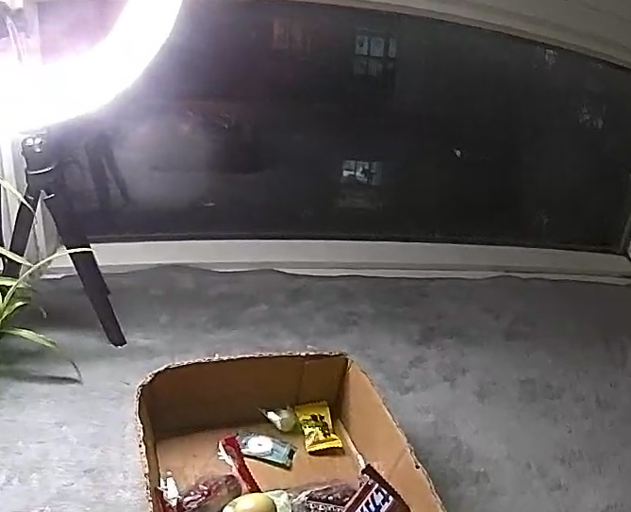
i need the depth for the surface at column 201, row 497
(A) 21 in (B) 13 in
(B) 13 in
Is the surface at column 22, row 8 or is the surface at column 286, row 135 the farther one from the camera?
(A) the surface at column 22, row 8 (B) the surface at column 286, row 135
(B) the surface at column 286, row 135
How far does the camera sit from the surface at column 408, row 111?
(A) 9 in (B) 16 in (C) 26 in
(C) 26 in
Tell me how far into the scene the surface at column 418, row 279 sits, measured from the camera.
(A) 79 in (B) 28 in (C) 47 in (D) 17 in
(B) 28 in
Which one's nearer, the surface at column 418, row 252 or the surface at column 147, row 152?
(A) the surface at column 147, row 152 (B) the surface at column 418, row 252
(A) the surface at column 147, row 152
